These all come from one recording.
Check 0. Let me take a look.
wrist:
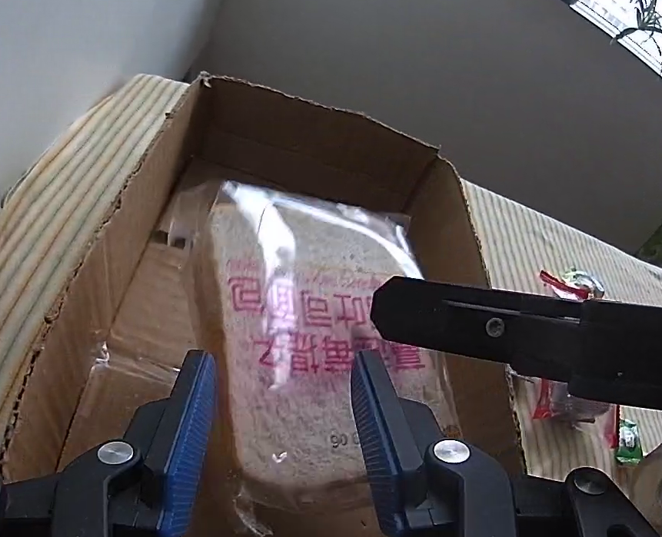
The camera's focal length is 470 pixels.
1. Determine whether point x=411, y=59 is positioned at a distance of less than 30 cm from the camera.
no
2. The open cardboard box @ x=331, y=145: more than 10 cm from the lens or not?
yes
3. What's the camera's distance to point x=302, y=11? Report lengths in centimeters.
68.1
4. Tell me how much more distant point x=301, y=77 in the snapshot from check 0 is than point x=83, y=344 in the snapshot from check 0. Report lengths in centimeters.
61.0
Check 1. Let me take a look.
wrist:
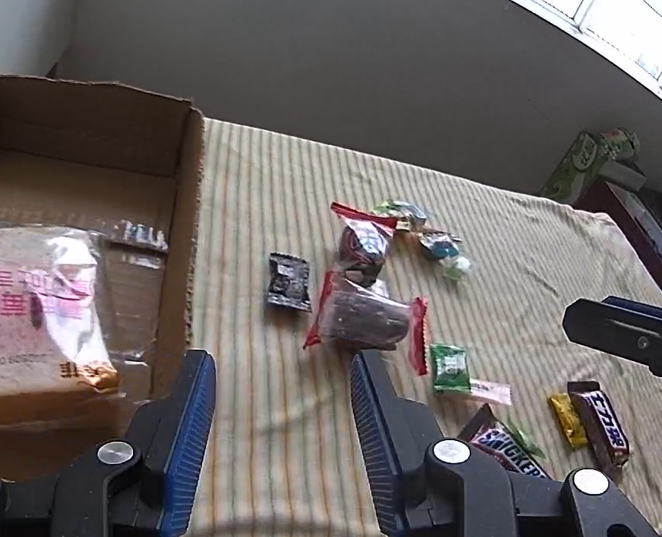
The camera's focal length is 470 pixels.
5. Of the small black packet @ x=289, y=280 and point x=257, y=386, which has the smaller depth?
point x=257, y=386
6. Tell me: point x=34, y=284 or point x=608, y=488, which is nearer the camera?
point x=608, y=488
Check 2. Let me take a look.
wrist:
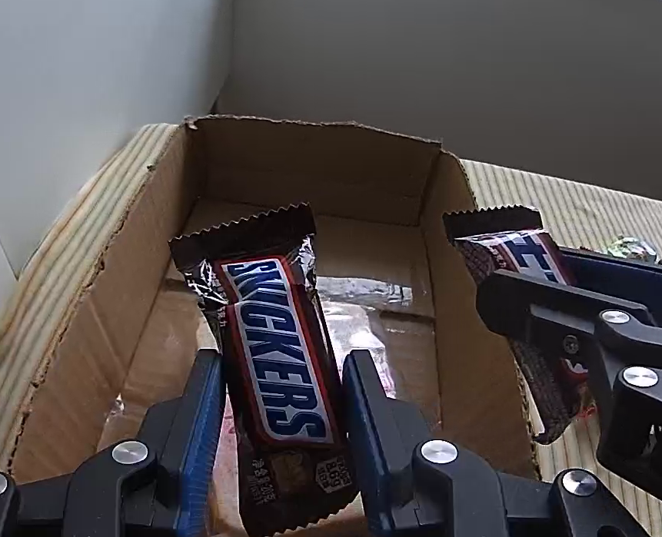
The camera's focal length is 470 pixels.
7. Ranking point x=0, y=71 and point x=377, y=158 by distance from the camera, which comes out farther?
point x=377, y=158
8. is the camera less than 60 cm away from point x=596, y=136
no
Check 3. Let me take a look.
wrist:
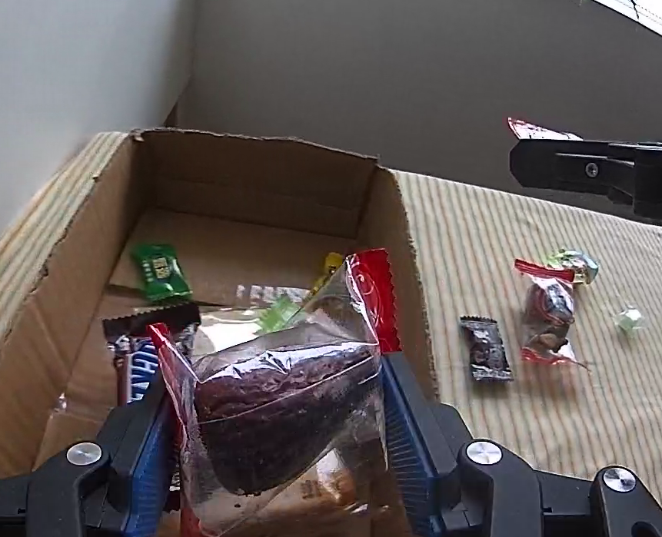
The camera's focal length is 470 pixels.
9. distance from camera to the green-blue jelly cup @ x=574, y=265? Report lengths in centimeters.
34.3
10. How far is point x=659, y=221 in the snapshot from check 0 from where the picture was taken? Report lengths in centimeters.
97.6
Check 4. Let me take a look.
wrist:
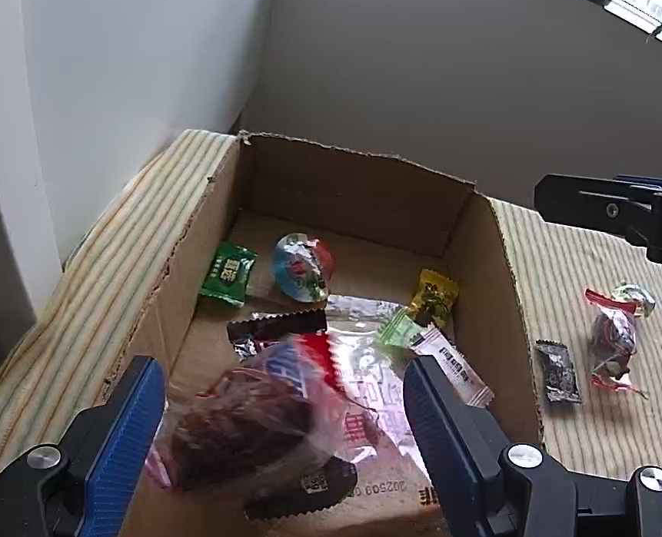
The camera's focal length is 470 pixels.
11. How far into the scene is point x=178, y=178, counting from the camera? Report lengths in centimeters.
33.9
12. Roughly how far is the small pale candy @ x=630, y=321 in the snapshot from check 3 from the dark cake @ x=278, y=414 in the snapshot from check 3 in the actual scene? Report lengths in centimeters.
33.6
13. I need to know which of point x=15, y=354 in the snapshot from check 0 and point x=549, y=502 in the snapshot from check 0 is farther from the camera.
point x=15, y=354 in the snapshot from check 0
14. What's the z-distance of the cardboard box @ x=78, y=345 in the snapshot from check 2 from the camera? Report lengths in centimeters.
16.1
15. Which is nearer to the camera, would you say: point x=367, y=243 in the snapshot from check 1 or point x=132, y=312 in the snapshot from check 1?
point x=132, y=312 in the snapshot from check 1
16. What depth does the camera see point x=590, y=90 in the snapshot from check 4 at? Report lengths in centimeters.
71.8
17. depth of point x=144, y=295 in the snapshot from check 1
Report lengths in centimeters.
25.4
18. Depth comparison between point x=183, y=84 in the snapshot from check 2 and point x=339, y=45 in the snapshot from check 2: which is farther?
point x=339, y=45 in the snapshot from check 2
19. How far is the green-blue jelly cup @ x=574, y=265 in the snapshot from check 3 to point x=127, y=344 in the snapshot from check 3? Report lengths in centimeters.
32.5
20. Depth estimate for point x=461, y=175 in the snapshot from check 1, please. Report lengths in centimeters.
104.6
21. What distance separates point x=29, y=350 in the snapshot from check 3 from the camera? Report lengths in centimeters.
16.7
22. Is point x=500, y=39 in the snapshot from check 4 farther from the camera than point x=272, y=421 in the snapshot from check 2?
yes
